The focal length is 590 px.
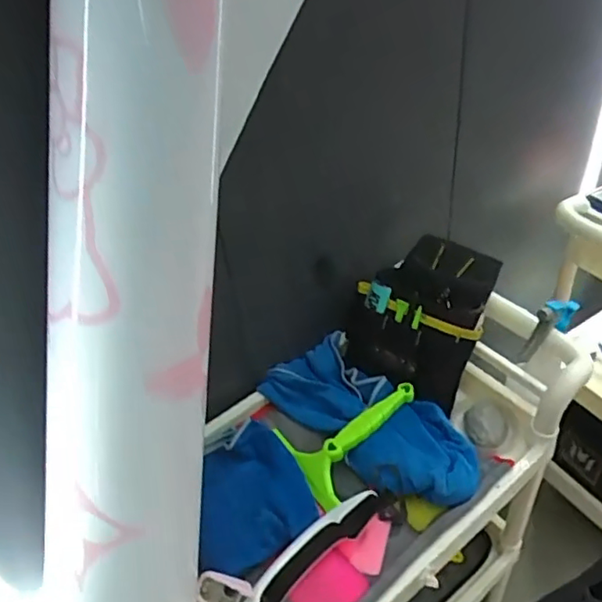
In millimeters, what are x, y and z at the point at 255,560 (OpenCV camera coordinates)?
(-51, 291, 655)

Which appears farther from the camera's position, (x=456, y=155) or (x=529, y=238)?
(x=529, y=238)

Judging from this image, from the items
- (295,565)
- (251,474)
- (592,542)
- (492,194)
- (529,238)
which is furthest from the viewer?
(592,542)

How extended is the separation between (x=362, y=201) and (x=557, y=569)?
2.925 ft

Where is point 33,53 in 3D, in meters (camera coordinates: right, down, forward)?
(-0.219, -0.203, 0.480)

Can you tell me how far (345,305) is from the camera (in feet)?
2.948

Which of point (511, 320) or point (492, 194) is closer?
point (511, 320)

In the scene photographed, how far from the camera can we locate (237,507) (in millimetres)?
701

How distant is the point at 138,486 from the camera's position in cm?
78.8

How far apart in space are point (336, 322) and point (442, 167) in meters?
0.285

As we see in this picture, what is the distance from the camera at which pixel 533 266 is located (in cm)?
115.1

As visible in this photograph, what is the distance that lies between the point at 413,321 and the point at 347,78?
317mm

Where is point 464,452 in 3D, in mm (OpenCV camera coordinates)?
(203, 187, 725)

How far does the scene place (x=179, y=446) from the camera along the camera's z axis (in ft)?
2.657

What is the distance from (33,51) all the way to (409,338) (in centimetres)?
53.5

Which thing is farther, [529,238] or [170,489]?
[529,238]

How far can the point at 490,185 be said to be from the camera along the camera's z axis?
97.6cm

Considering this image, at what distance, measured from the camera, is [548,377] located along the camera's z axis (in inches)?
31.06

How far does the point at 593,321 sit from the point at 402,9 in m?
0.956

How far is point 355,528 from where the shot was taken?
0.649 meters

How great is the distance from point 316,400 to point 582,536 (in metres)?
0.796

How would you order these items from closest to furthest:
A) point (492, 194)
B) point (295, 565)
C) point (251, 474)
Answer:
point (295, 565) → point (251, 474) → point (492, 194)

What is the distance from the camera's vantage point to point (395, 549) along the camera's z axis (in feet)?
2.220
